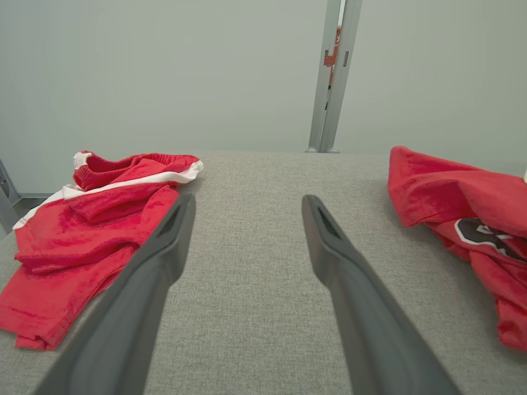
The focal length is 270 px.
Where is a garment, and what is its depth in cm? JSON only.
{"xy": [83, 232], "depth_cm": 24.7}
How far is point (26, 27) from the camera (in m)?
0.624
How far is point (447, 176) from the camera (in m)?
0.228
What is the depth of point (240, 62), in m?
0.665
